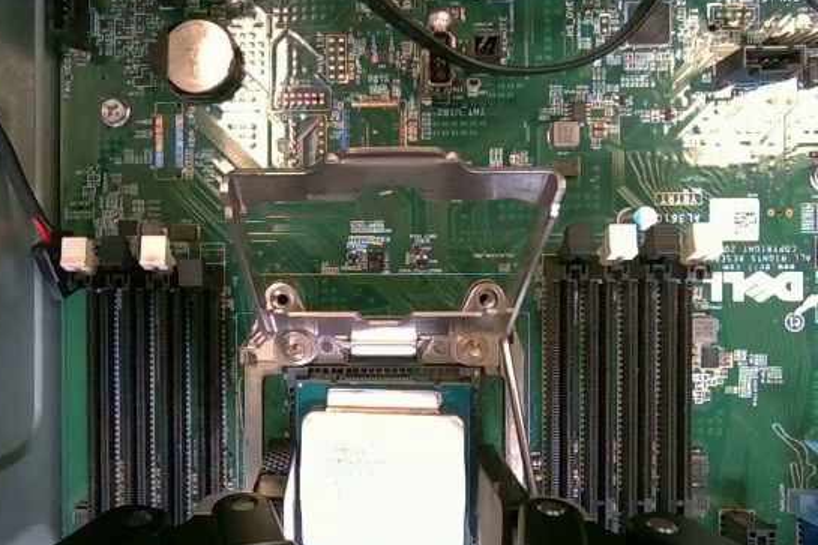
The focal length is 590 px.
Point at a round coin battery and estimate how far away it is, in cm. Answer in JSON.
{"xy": [200, 59], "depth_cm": 16.0}
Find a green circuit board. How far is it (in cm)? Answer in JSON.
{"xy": [308, 62], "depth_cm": 16.4}
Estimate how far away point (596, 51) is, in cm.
14.5
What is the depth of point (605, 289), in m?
0.156
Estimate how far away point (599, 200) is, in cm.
16.0
